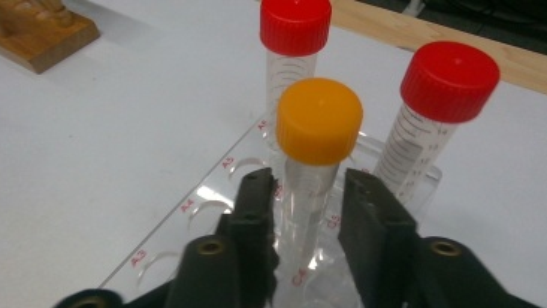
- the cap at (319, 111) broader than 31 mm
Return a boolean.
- false
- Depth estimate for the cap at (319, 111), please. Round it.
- Roughly 6 cm.
